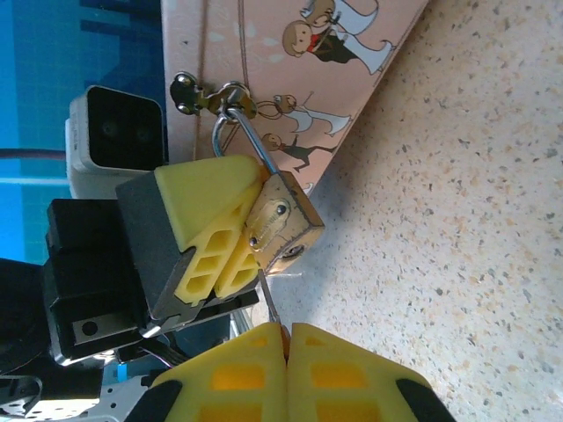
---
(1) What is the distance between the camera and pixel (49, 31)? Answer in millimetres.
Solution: 628
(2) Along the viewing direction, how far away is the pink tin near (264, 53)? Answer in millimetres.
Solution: 135
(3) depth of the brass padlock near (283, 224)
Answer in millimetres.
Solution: 118
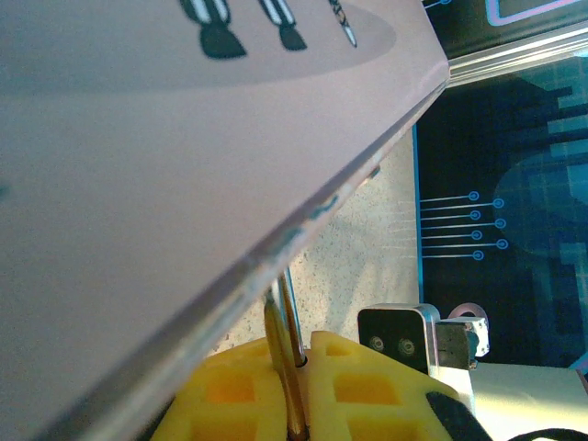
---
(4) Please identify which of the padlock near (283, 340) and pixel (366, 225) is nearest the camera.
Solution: padlock near (283, 340)
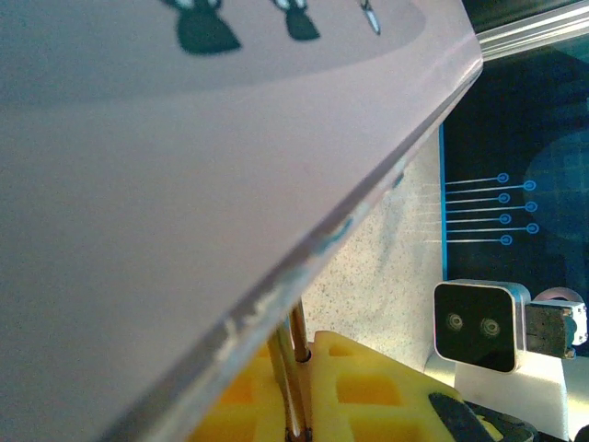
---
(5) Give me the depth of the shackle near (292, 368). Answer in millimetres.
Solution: 65
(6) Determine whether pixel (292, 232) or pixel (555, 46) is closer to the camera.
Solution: pixel (292, 232)
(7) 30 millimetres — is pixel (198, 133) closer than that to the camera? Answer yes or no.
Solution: No.
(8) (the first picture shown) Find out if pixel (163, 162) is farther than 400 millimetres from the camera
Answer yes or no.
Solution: No.
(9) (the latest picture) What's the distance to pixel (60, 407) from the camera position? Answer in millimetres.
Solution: 37
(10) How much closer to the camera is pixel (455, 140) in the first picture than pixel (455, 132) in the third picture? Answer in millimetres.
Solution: 543
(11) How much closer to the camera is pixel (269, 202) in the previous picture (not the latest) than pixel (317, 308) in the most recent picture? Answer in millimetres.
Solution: 188
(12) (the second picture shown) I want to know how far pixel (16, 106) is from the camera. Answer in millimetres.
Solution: 44
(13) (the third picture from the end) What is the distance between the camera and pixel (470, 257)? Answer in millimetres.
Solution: 138
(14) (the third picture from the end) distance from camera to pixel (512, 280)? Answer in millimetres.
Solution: 121
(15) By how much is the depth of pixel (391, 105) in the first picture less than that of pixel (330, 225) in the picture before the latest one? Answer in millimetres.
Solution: 131
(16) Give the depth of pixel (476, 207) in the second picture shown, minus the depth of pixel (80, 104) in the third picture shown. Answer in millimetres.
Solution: 608
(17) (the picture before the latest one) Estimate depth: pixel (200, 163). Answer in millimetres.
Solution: 61
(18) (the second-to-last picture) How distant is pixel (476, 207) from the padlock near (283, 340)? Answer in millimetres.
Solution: 677
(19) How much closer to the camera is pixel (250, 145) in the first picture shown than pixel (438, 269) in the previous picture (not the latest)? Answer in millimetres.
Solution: 494
